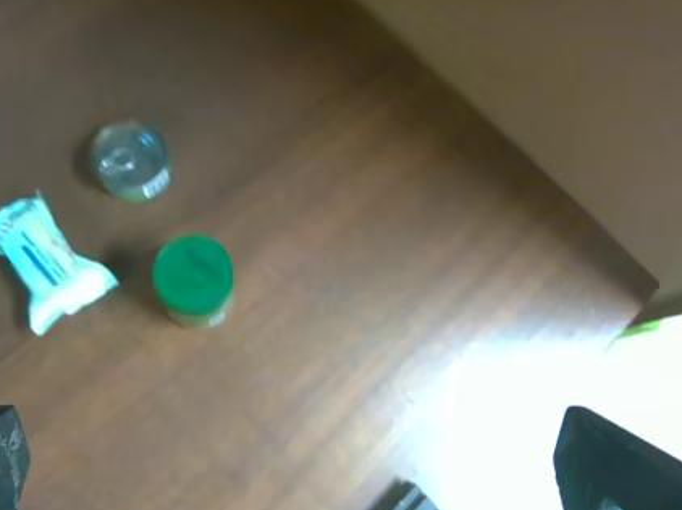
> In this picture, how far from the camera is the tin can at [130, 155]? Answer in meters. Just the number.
0.518
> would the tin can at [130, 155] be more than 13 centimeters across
no
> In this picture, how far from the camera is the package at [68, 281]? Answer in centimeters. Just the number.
46.8
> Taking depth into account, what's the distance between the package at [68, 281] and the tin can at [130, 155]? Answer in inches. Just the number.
5.4
